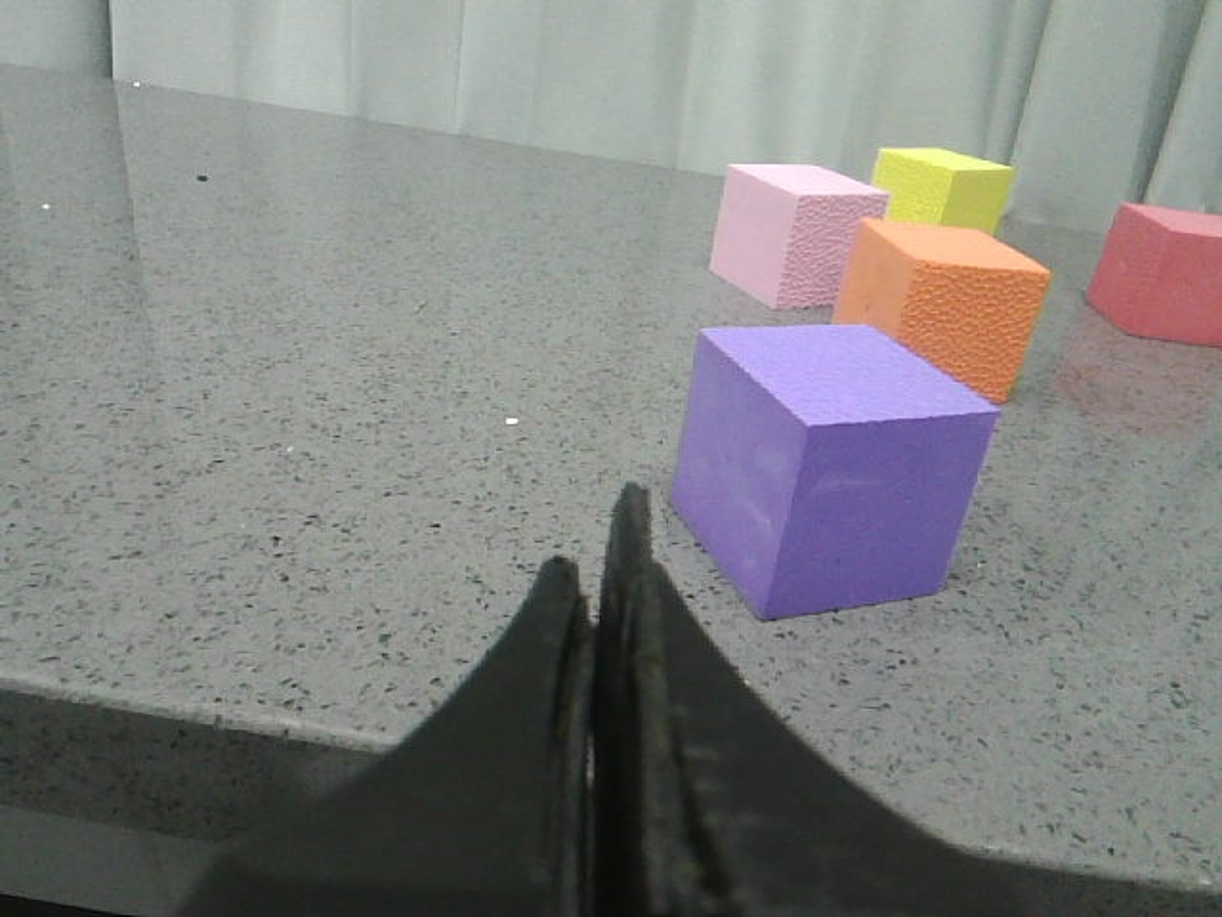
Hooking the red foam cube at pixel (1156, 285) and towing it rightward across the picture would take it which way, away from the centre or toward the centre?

away from the centre

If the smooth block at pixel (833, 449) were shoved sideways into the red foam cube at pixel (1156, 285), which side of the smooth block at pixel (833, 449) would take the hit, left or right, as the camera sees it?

right

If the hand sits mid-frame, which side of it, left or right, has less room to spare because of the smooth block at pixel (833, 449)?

right

